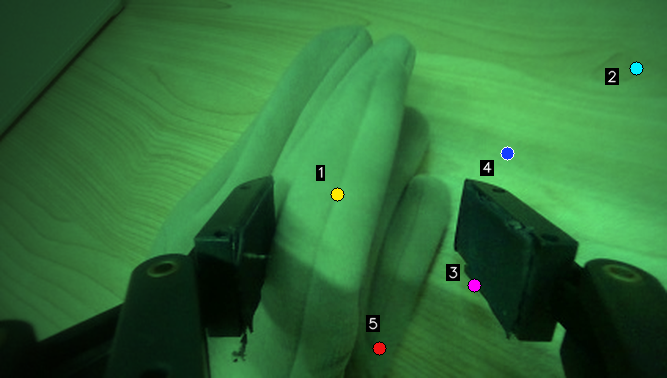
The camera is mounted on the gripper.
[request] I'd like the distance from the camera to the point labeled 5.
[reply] 91 mm.
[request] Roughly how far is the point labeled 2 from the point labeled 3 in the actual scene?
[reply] approx 101 mm
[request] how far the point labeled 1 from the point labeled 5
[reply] Around 43 mm.
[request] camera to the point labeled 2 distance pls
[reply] Depth: 124 mm.
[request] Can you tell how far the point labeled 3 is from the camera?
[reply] The camera is 108 mm from the point labeled 3.
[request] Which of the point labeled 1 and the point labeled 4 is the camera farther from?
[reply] Looks like the point labeled 4.
